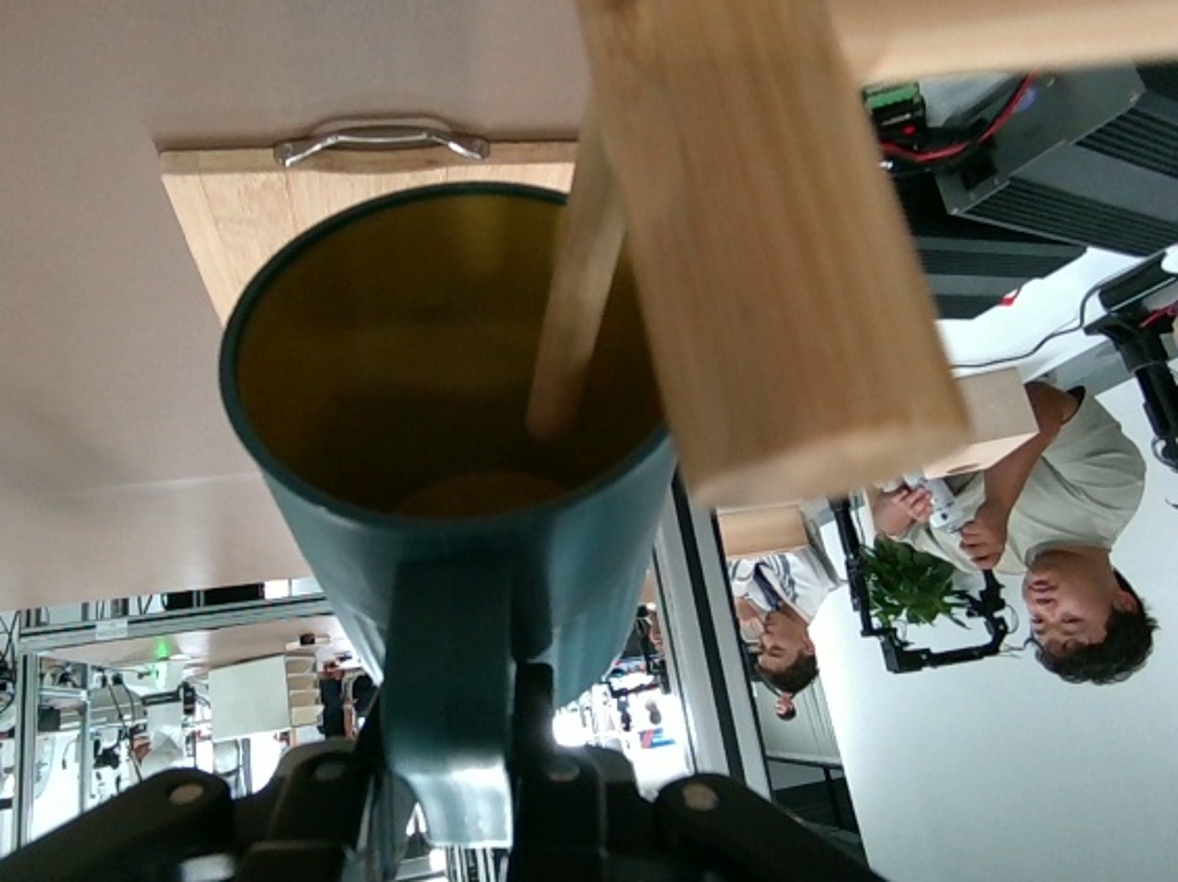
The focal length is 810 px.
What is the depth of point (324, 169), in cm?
44.5
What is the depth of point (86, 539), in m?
1.16
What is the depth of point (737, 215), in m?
0.07
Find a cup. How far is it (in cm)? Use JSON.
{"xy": [472, 547], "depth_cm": 11.5}
